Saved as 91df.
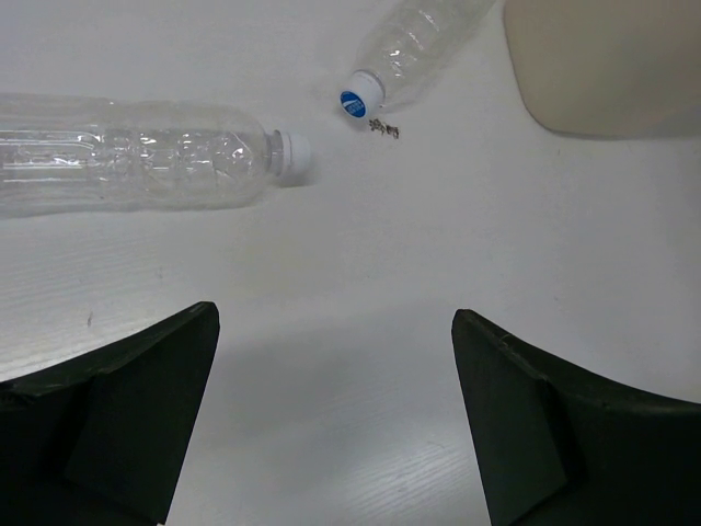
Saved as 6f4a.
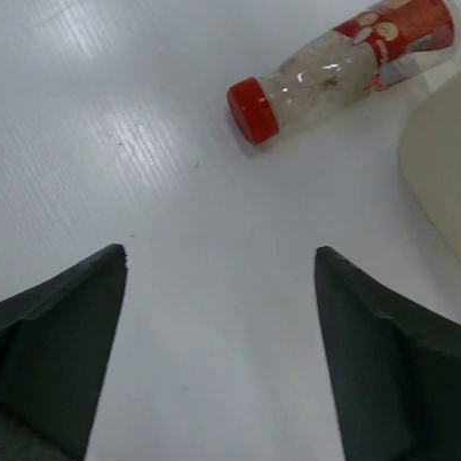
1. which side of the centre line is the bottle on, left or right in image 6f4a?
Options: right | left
right
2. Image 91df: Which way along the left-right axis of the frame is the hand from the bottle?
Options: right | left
right
